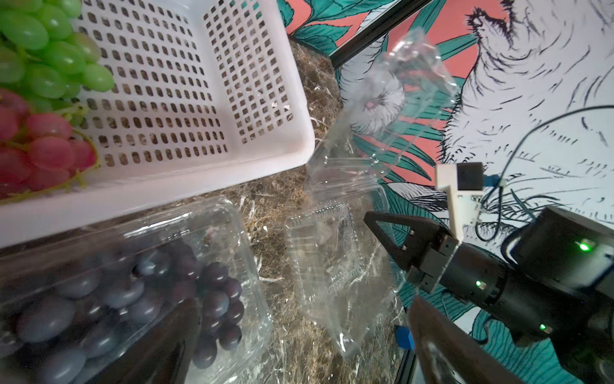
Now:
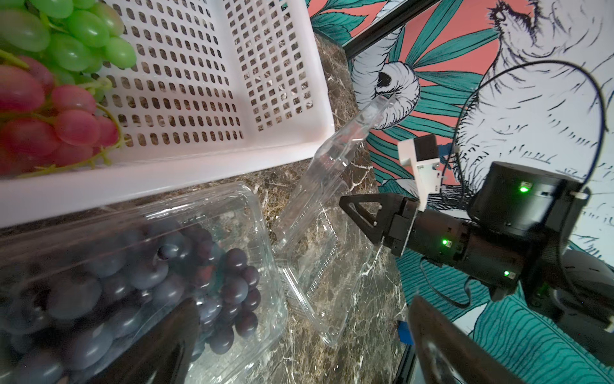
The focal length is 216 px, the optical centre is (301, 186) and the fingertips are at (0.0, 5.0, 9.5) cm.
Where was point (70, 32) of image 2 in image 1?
[47, 62]
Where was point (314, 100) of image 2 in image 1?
[293, 111]
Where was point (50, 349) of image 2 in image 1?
[21, 372]
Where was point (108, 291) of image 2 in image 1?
[82, 312]
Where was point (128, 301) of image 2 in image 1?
[103, 321]
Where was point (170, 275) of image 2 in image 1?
[146, 292]
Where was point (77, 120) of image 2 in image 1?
[50, 146]
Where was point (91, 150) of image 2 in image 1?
[67, 173]
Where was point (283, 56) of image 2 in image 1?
[263, 71]
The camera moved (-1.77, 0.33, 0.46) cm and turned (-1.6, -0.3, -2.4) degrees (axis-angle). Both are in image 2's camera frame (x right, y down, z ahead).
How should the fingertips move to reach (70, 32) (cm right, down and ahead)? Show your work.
Same point in image 1: (47, 62)
Lens distortion: small
With the camera's turn undone = (47, 62) rotated by (1.6, 0.3, 2.4) degrees = (51, 44)
Parallax in x = 51 - 70 = -19 px
Pixels from centre = 51 - 301 = -250 px
Depth = (focal length * move right - pixels from centre * move ahead) / parallax = (216 * (-1.77) - (-250) * 0.46) / (-19) = (-382.32 - (-115)) / (-19) = -267.32 / (-19) = 14.1 cm
Right of the camera ~ -15.2 cm
Down from the camera ~ -9.5 cm
Offset = (right, down, depth) - fingertips = (-15.2, -9.5, 14.1) - (0.0, 5.0, 9.5) = (-15.2, -14.5, 4.6) cm
Between the fingers? no
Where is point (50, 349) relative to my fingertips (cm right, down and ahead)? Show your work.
Same point in image 1: (21, 372)
Lens distortion: small
With the camera's turn undone = (21, 372) rotated by (1.6, 0.3, 2.4) degrees = (23, 349)
Parallax in x = 23 - 50 = -27 px
Pixels from centre = 23 - 301 = -278 px
Depth = (focal length * move right - pixels from centre * move ahead) / parallax = (216 * (-1.77) - (-278) * 0.46) / (-27) = (-382.32 - (-127.88)) / (-27) = -254.44 / (-27) = 9.4 cm
Right of the camera ~ -11.0 cm
Down from the camera ~ 6.7 cm
Offset = (right, down, depth) - fingertips = (-11.0, 6.7, 9.4) - (0.0, 5.0, 9.5) = (-11.0, 1.7, -0.1) cm
Between the fingers? no
